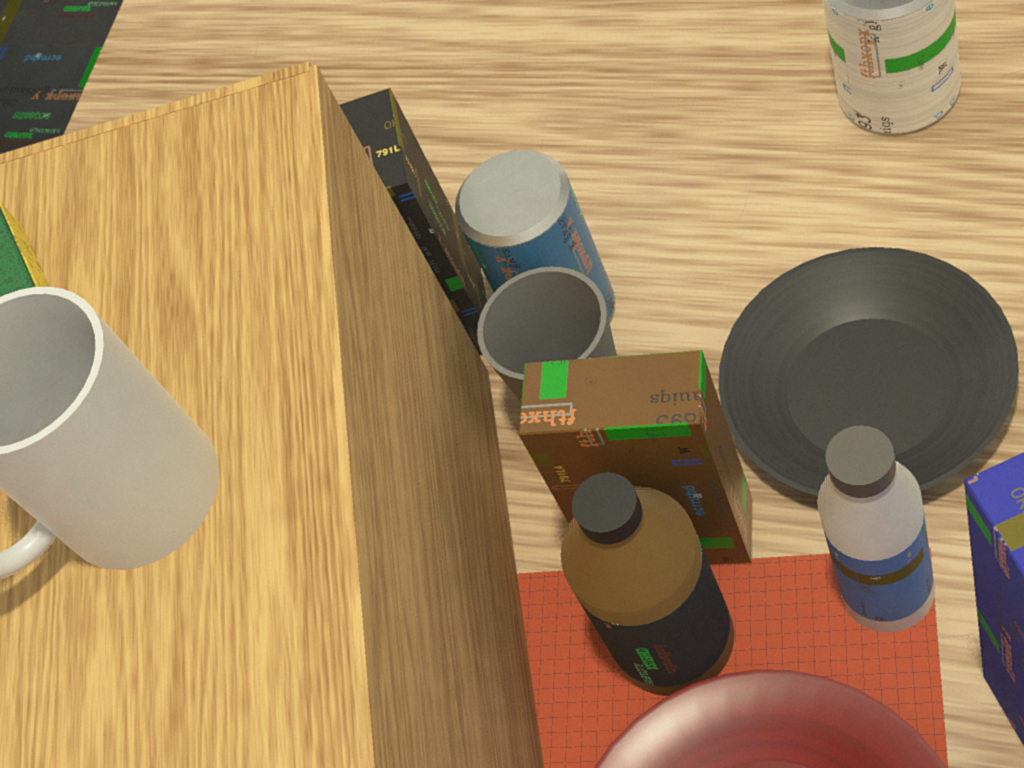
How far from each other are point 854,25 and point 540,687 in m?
0.41

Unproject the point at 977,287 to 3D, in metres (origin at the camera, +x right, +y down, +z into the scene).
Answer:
(0.258, -0.053, 0.909)

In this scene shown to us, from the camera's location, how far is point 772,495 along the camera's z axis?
907mm

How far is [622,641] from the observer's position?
0.80 m

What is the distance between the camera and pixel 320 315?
0.69 m

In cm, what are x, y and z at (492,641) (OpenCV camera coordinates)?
(-1.0, 12.8, 81.7)

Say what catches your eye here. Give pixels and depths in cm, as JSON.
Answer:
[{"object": "plate", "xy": [868, 364], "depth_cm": 92.7}, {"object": "box", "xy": [641, 438], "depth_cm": 77.4}]

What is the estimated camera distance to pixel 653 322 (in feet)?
3.23

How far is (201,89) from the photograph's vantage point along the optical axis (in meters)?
1.20

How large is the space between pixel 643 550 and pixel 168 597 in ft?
0.74

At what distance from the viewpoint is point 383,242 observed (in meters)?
0.81

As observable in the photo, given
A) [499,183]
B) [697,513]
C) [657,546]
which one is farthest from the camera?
[499,183]

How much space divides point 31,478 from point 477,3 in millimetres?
668

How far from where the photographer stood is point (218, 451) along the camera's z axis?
0.67 meters

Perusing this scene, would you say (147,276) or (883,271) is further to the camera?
(883,271)

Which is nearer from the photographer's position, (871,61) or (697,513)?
(697,513)

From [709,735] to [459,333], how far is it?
26.6cm

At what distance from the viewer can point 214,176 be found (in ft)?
2.45
